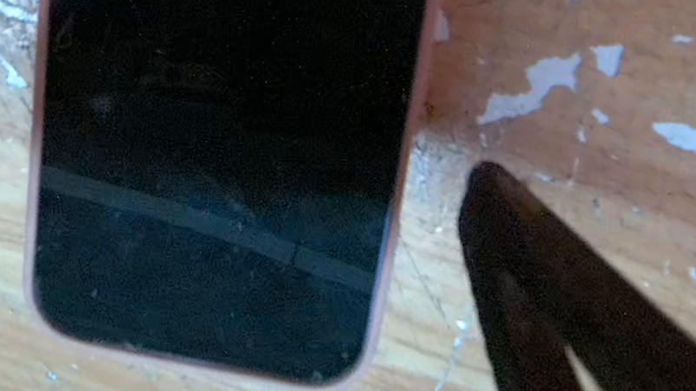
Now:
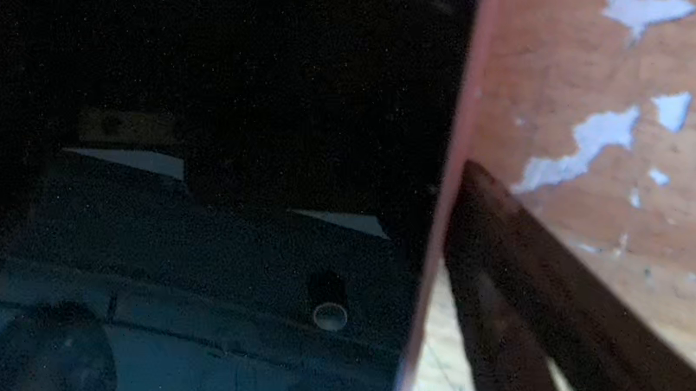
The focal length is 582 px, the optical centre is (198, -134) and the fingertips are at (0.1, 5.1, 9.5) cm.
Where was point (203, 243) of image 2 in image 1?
[225, 143]
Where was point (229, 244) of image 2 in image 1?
[245, 144]
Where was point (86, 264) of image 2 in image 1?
[138, 164]
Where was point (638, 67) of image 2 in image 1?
[577, 19]
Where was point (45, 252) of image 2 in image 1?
[107, 161]
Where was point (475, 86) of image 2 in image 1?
[435, 38]
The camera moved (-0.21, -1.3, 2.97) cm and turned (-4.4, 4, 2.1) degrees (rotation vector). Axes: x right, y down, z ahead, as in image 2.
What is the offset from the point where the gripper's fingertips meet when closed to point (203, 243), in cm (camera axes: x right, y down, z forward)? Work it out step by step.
Match in image 1: (225, 143)
Lens distortion: small
Without the rotation = (225, 143) rotated by (4.4, -4, -2.1) degrees = (193, 89)
Shift in y = 89 - 243 = -154 px
Pixels from centre = 89 - (-134) = 223 px
Depth = (focal length · move down - pixels from centre · move ahead) / shift = (582 · (-1.3) - 223 · 2.97) / (-154) = (-756.6 - 662.31) / (-154) = -1418.91 / (-154) = 9.2 cm
Right of the camera ≈ 0.1 cm
Down from the camera ≈ 5.6 cm
From the fingertips = (right, down, depth) - fingertips = (0.1, 5.6, 9.2) - (0.1, 5.1, 9.5) = (0.0, 0.5, -0.3) cm
Between the fingers? yes
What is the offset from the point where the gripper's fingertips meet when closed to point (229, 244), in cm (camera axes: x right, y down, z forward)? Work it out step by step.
Match in image 1: (245, 144)
Lens distortion: small
Without the rotation = (245, 144) rotated by (4.4, -4, -2.1) degrees = (212, 89)
Shift in y = 89 - 244 = -155 px
Pixels from centre = 89 - (-134) = 223 px
Depth = (focal length · move down - pixels from centre · move ahead) / shift = (582 · (-1.3) - 223 · 2.97) / (-155) = (-756.6 - 662.31) / (-155) = -1418.91 / (-155) = 9.2 cm
Right of the camera ≈ 0.5 cm
Down from the camera ≈ 5.6 cm
From the fingertips = (right, down, depth) - fingertips = (0.5, 5.6, 9.2) - (0.1, 5.1, 9.5) = (0.4, 0.5, -0.3) cm
Between the fingers? yes
